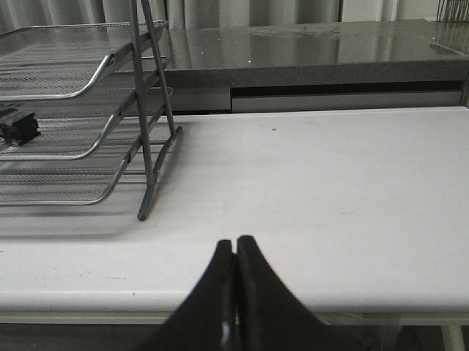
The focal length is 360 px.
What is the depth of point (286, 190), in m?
0.48
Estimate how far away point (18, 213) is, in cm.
46.2
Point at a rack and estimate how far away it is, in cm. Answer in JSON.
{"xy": [41, 76], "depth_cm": 43.9}
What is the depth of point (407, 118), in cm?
68.3
